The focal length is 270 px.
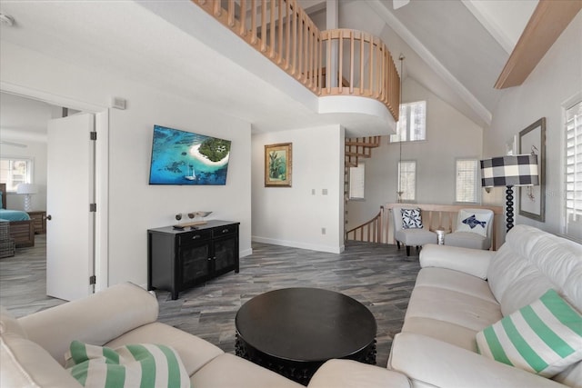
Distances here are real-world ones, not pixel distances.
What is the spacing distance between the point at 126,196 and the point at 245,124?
2203 mm

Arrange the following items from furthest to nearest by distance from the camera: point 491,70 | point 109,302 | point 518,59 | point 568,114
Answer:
point 491,70
point 518,59
point 568,114
point 109,302

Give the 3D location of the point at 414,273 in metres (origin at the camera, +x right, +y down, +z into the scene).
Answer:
(1.70, 1.10, 3.77)

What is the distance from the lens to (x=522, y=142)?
3143mm

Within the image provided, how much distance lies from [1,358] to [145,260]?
9.31ft

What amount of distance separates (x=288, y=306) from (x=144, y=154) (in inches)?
95.3

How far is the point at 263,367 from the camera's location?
48.3 inches

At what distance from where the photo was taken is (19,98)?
3.93 m

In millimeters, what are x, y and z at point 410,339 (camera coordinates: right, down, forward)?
(463, 563, 1058)

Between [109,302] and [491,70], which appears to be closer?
[109,302]

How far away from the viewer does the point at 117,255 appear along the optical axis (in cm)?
289

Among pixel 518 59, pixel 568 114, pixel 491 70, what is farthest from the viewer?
pixel 491 70

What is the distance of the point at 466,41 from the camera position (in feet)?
11.5

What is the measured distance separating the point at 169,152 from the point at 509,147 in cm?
461

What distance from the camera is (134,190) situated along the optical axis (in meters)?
3.02

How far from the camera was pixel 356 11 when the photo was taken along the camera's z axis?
5109 millimetres

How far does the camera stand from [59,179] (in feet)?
9.63

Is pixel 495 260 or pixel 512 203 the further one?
pixel 512 203

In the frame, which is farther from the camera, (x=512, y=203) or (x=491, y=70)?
(x=491, y=70)

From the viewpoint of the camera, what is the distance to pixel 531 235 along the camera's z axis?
1901 millimetres

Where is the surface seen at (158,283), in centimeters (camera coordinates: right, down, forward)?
(-150, 102, 309)

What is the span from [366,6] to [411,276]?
4684 mm

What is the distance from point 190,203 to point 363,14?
4678 mm
